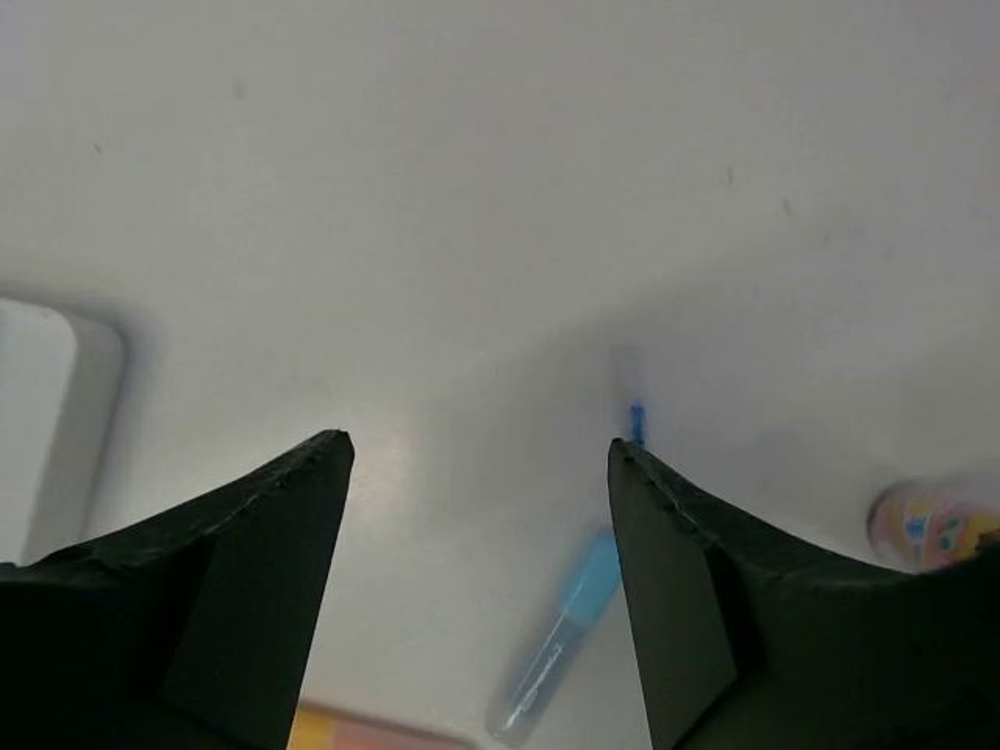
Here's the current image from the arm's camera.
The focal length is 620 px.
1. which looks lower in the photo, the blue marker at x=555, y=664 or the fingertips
the blue marker at x=555, y=664
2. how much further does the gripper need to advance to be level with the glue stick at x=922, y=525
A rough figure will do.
6 cm
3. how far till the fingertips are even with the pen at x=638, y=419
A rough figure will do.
12 cm
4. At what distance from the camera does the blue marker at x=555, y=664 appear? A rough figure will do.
32 cm
